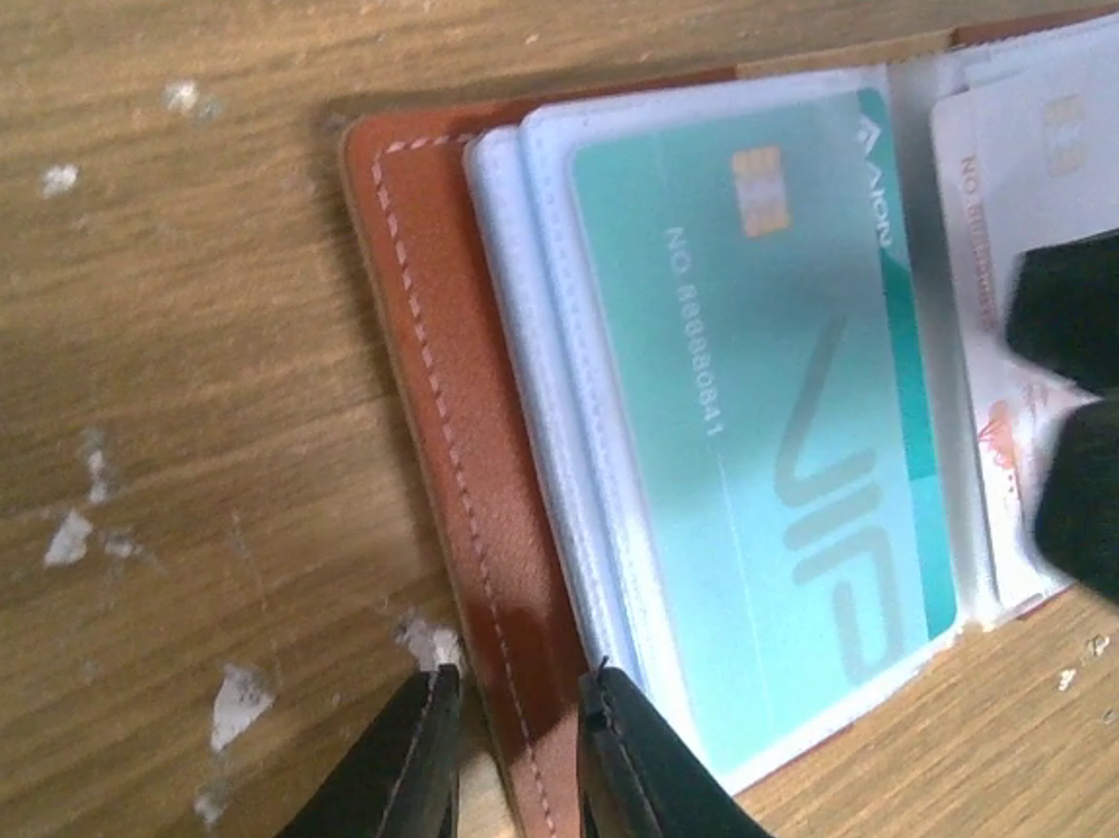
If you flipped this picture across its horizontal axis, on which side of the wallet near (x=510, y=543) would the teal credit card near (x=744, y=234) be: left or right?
right
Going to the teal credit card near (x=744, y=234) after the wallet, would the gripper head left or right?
right
